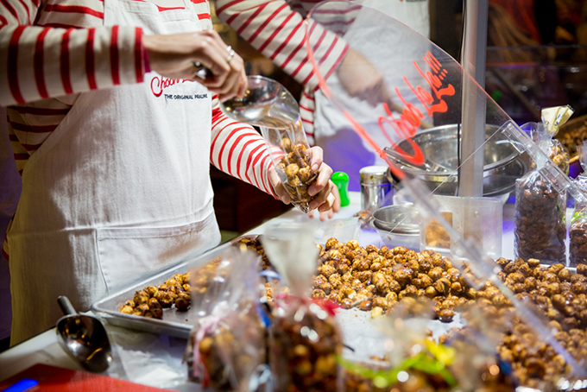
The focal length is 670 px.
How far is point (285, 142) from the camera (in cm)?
153.9
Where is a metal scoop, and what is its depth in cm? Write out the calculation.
Pixel: (264, 104)
Opposite edges: (220, 103), (299, 109)
Size in the image = √((299 − 220)² + (109 − 103)²) = 79 px
Real size ≈ 16.2 cm
Depth = focal length × real size ÷ size in the image = 670 × 16.2 ÷ 79 = 137.4 cm
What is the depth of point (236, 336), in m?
1.018
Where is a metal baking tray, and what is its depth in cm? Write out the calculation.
Pixel: (169, 315)
Opposite edges: (112, 324), (255, 236)
Size in the image = √((255 − 112)² + (324 − 236)²) = 168 px
Real size ≈ 34.2 cm
Depth = focal length × real size ÷ size in the image = 670 × 34.2 ÷ 168 = 136.4 cm
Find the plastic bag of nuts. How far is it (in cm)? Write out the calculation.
Pixel: (539, 220)
Opposite edges: (533, 171), (546, 263)
Size in the image = √((546 − 533)² + (263 − 171)²) = 93 px
Real size ≈ 22.2 cm
Depth = focal length × real size ÷ size in the image = 670 × 22.2 ÷ 93 = 159.9 cm
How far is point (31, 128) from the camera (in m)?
1.493
